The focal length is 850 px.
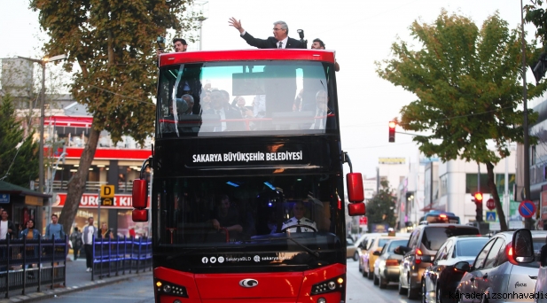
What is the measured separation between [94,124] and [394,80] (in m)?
12.8

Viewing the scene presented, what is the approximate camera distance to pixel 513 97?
34.7 m

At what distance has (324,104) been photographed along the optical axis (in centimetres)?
1031

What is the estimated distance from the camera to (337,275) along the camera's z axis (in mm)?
9872

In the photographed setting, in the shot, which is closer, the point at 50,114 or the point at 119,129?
the point at 119,129

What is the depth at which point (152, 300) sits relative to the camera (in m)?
18.5

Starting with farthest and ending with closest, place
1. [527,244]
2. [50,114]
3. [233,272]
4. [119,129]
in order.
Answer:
[50,114], [119,129], [233,272], [527,244]

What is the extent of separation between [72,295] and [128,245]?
977cm

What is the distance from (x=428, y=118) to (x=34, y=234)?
1844cm

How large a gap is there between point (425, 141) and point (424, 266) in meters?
18.4

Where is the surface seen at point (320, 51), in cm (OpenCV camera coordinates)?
(58, -124, 1048)

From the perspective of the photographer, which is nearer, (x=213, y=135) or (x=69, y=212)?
(x=213, y=135)

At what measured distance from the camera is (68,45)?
102ft

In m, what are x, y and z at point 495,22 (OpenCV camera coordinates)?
(9.09, -5.29, 34.67)

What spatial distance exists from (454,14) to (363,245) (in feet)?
35.2

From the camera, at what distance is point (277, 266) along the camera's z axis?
32.1 feet

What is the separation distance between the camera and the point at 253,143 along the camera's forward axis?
1005cm

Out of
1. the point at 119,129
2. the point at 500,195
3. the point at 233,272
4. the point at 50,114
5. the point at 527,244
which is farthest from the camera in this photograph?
the point at 500,195

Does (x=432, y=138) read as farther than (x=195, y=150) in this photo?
Yes

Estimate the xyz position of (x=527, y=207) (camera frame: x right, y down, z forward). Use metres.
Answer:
(9.18, 2.03, 30.51)

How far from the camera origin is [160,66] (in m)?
10.5

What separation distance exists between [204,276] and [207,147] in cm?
152

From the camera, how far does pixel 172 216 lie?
32.6 ft
